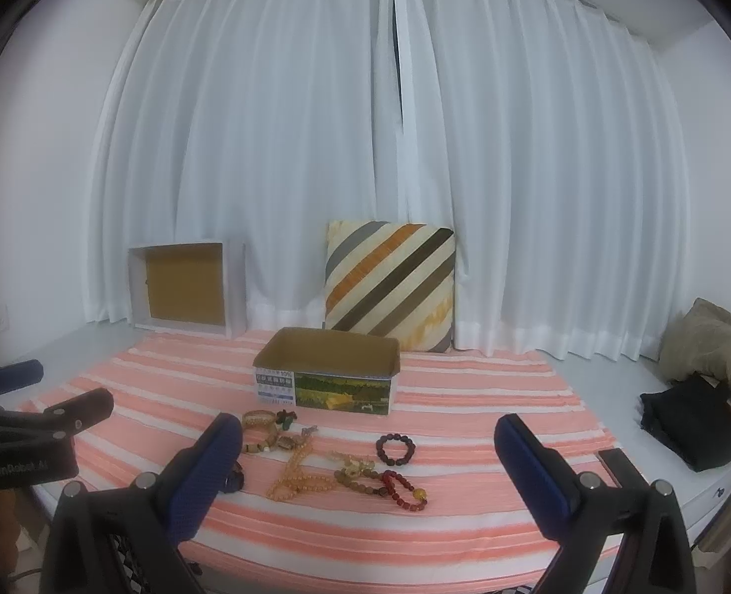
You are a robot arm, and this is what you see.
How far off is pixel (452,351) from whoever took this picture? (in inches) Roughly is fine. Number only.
36
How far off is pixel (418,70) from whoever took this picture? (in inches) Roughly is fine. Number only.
31
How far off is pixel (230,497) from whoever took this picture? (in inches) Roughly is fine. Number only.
13
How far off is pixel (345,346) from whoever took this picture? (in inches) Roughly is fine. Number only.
29
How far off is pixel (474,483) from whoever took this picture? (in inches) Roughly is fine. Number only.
15
